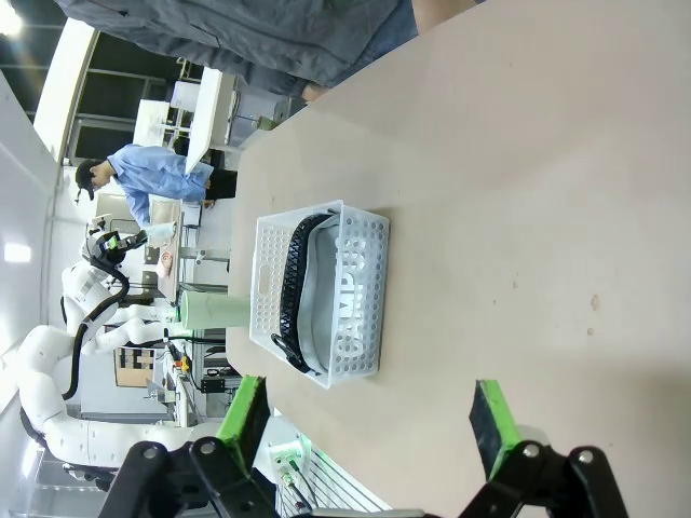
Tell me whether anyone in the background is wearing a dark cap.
Yes, a person in the background is wearing a dark cap.
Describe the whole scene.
A white perforated basket holding a black item and a grey item sits on a beige tabletop, with black and green gripper fingers at the edge of the view. The image is turned sideways, and behind the table are white robot arms, a person in a blue shirt and other work tables. Part of another person in dark grey clothing is visible close to the table.
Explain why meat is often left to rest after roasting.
So it keeps more of its juices when cut.
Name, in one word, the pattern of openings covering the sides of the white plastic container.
Holes
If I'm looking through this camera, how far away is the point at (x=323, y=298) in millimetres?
460 mm
